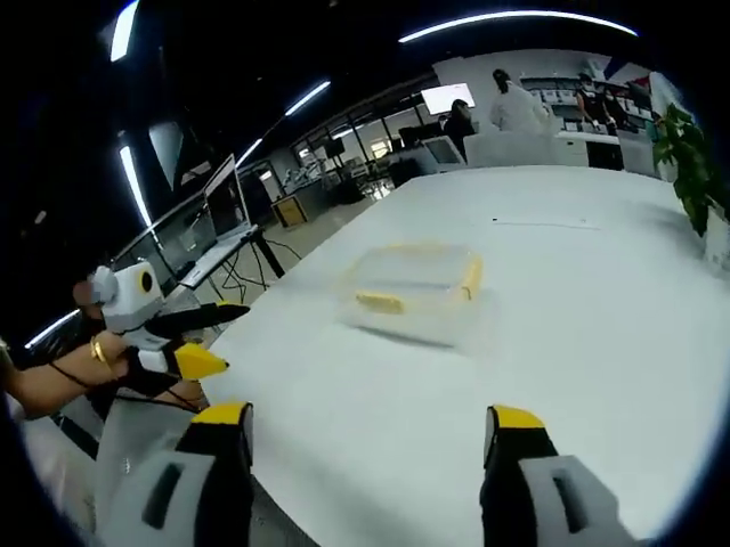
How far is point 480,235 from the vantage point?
0.418m

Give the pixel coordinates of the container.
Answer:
(418,280)

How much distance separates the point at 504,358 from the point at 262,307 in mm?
500

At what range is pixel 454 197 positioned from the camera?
65.1 cm

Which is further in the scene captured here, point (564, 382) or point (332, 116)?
point (332, 116)

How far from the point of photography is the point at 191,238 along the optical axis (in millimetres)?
4254

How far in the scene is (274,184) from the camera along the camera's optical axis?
16.503ft

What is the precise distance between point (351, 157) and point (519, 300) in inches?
216.70

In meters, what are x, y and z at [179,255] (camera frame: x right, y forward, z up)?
(-4.122, 4.089, 0.790)

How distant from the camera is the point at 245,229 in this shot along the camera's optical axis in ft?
2.067

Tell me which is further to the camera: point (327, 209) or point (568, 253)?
point (327, 209)

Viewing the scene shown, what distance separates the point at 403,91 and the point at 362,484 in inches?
227.99

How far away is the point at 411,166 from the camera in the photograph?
395.5 cm

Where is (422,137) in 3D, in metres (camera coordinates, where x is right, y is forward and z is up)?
(1.112, 3.932, 3.047)

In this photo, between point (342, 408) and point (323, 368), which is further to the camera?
point (323, 368)

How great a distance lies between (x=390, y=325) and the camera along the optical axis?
303 millimetres

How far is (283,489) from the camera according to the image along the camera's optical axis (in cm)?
17.0

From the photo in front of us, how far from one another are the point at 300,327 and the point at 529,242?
16.78 inches
